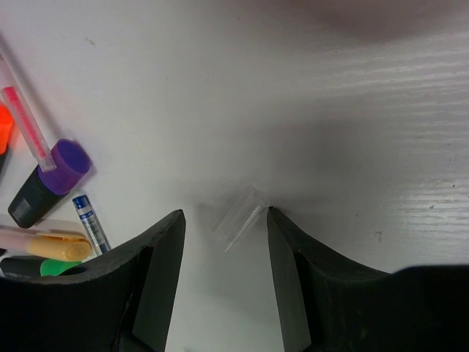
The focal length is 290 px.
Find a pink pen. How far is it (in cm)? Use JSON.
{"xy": [12, 95], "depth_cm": 17.7}
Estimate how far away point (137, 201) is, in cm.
18.9
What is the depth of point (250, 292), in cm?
18.1
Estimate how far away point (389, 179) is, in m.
0.13
